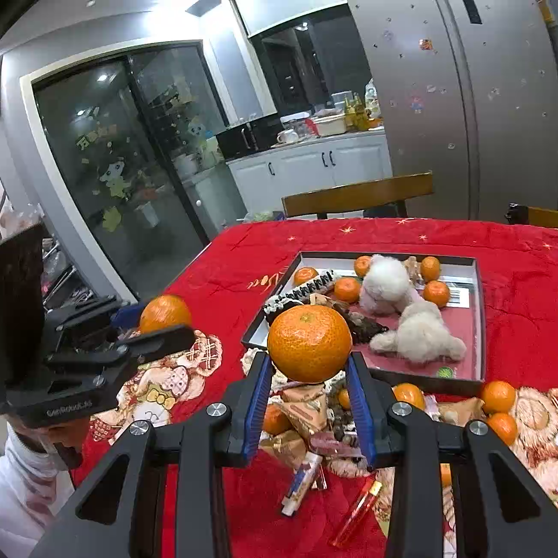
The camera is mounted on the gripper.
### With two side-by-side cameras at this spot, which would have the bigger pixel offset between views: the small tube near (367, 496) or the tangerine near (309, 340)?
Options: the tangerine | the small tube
the tangerine

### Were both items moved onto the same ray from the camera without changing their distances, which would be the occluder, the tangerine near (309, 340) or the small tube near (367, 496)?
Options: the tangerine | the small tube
the tangerine

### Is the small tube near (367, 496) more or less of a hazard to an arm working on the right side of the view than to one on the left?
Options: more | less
more

